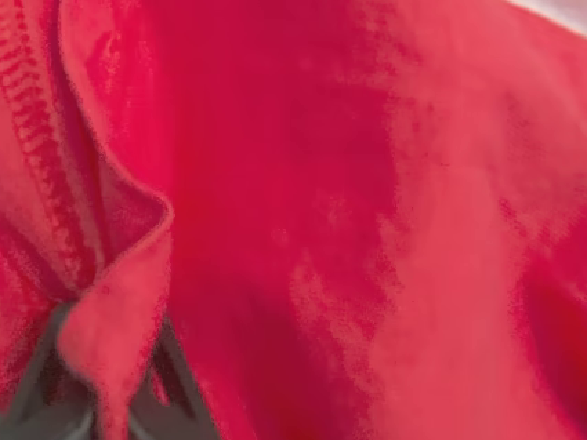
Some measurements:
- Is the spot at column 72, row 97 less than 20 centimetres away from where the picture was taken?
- Yes
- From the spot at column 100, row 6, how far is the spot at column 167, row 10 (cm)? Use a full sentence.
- In the real scene, the spot at column 100, row 6 and the spot at column 167, row 10 are separated by 1.1 centimetres, point to point.
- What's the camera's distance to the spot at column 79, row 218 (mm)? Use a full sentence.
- In camera coordinates, the spot at column 79, row 218 has a depth of 99 millimetres.
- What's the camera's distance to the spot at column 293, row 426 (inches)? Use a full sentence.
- Along the camera's viewing axis, the spot at column 293, row 426 is 4.2 inches out.
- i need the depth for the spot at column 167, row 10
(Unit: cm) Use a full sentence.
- The spot at column 167, row 10 is at a depth of 11.7 centimetres.
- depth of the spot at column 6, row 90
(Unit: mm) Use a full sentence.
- The depth of the spot at column 6, row 90 is 98 millimetres.
